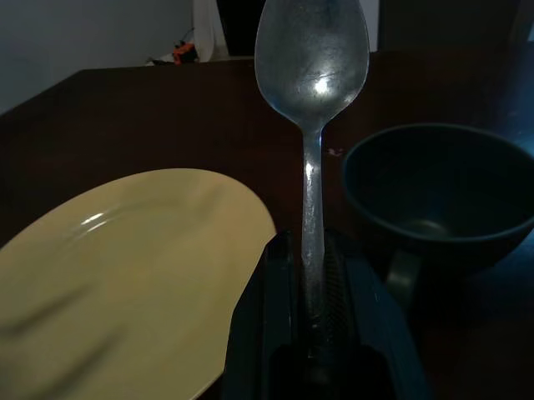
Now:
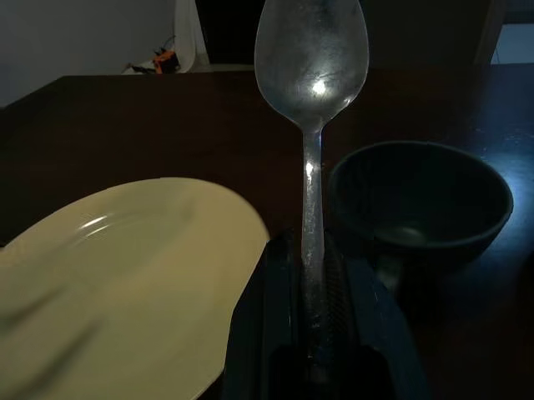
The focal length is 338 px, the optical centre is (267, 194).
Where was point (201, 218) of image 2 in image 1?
[213, 208]
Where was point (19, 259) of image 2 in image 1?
[33, 248]
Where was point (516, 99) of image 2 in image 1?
out of view
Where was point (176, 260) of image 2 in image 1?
[187, 250]
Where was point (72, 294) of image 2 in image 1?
[83, 283]
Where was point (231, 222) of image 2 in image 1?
[244, 212]
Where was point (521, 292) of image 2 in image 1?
out of view
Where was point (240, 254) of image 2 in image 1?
[252, 245]
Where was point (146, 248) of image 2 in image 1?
[157, 238]
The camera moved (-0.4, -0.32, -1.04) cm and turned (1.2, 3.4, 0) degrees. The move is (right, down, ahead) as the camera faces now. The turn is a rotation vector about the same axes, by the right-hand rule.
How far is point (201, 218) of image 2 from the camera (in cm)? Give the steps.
In image 1: (213, 208)
Lens distortion: small
Without the rotation = (213, 208) rotated by (-1.2, -3.4, 0) degrees = (192, 215)
Shift in x = 192 - 201 = -9 px, too small to triangulate
Depth ~ 25.0 cm
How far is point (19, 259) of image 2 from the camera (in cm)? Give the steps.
In image 1: (33, 248)
Lens distortion: small
Without the rotation = (33, 248) rotated by (-1.2, -3.4, 0) degrees = (1, 258)
Shift in x = 1 - 19 = -18 px
Pixels from centre = 1 - 267 = -266 px
Depth = (focal length * move right - pixels from centre * move ahead) / shift = (338 * (-0.4) - (-266) * (-1.04)) / (-18) = (-135.2 - 276.64) / (-18) = -411.84 / (-18) = 22.9 cm
